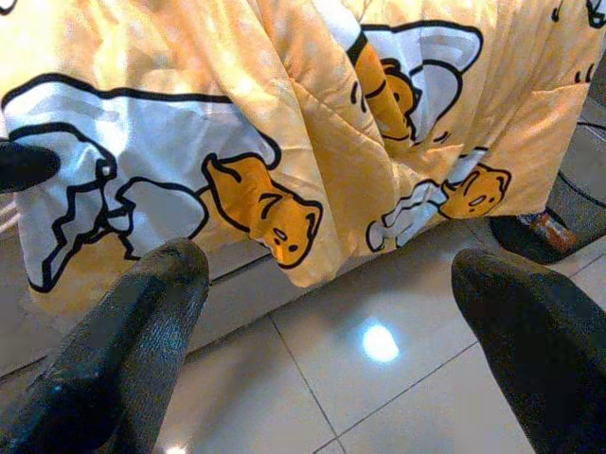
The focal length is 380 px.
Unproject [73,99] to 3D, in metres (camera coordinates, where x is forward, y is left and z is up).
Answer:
(0.255, 0.153, 0.084)

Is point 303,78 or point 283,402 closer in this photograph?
point 303,78

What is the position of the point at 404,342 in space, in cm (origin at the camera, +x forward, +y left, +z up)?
(75.7, -20.2, -23.3)

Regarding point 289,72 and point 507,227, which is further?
point 507,227

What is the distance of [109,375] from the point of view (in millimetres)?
57

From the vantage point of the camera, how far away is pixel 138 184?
11.80 inches

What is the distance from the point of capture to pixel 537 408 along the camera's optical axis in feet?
0.236

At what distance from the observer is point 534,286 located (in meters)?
0.073

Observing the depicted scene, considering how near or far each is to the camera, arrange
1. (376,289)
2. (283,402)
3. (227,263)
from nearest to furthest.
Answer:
(227,263), (283,402), (376,289)

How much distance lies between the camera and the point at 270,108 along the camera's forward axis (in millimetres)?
298

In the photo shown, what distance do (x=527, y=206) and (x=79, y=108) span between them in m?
0.668

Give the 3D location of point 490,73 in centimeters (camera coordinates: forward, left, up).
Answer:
(44.5, -21.9, 17.7)

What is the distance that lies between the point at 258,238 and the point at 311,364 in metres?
0.399

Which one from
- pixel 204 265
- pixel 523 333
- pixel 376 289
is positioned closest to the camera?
pixel 523 333

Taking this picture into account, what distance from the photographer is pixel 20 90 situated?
9.58 inches

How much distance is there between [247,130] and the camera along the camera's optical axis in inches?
12.56

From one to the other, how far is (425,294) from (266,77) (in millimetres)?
649

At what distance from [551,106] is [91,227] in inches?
23.70

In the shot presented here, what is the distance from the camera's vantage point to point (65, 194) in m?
0.279

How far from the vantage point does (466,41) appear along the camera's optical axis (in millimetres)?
396

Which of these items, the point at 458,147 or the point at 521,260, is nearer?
the point at 521,260

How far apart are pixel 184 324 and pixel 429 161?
451 millimetres

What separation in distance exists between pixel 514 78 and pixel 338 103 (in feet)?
0.950
